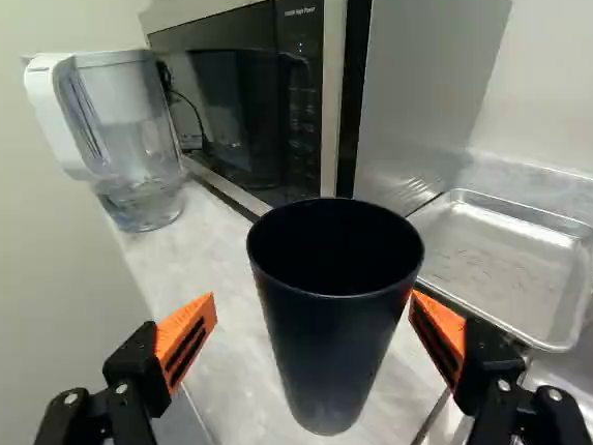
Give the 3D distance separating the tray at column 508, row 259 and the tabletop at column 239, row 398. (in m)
Estimated: 0.402 meters.
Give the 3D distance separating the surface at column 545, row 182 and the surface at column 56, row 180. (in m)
Estimated: 1.001 meters.
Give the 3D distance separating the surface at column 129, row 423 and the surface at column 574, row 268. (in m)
Estimated: 0.498 meters.
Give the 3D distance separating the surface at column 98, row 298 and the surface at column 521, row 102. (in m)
Estimated: 1.105 meters.
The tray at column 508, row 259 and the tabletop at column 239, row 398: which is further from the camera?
My answer is the tray.
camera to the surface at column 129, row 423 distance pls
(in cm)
It's 8.8 centimeters away.
